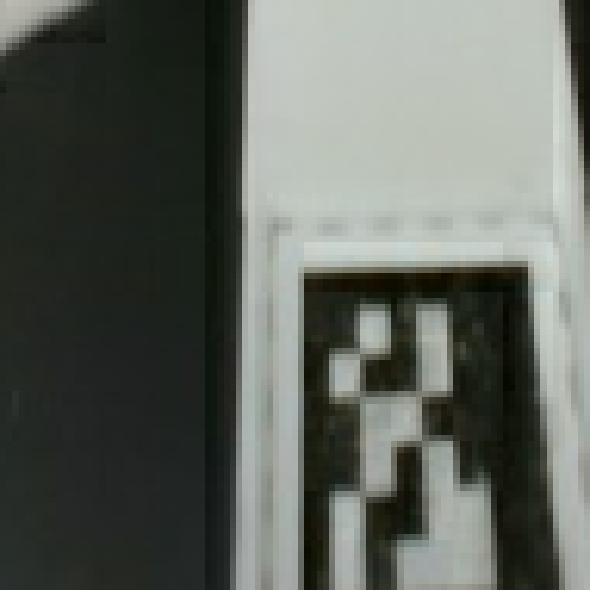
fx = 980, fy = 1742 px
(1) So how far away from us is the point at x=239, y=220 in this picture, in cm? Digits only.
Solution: 20.5
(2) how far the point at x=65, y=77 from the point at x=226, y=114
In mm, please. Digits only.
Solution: 36
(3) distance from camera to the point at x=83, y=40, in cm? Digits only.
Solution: 21.6
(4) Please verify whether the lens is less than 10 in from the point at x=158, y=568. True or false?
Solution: True.
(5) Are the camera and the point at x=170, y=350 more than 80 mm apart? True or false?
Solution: True.
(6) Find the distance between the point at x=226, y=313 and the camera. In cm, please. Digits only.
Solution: 20.2
